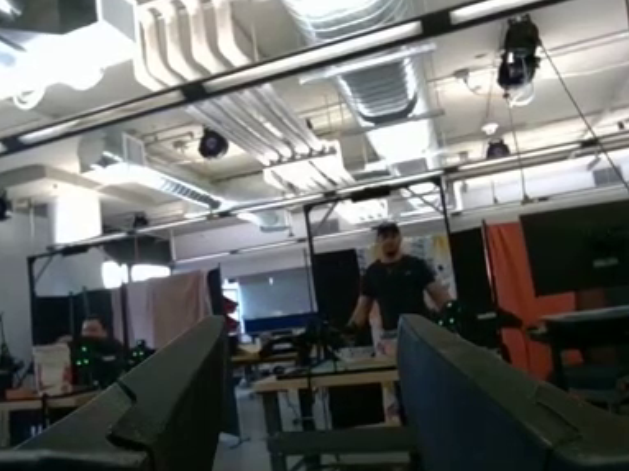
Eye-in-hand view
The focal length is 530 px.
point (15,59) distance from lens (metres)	2.35
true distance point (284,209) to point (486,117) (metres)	1.90
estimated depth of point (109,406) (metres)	0.07
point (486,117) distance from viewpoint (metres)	4.34
